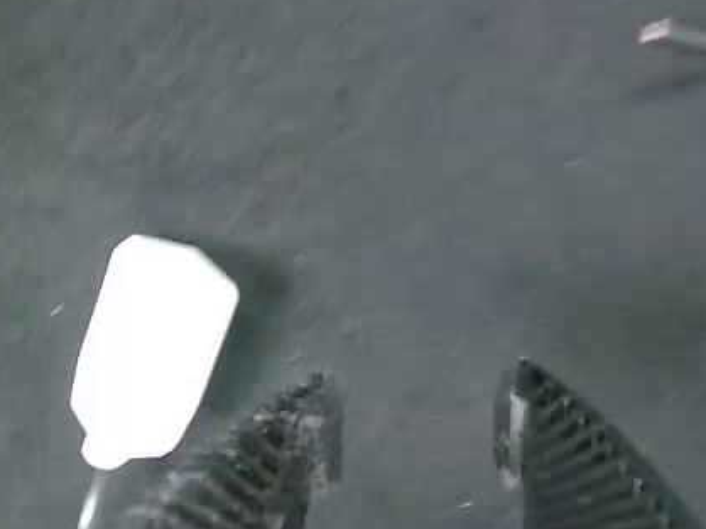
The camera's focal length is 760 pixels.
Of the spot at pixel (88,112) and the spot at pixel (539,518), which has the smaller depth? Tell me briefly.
The spot at pixel (539,518), I think.
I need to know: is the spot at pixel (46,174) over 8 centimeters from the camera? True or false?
True
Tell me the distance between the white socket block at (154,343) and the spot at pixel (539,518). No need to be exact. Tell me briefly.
Around 13 centimeters.
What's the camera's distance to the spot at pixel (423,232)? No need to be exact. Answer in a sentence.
The depth is 20 centimeters.
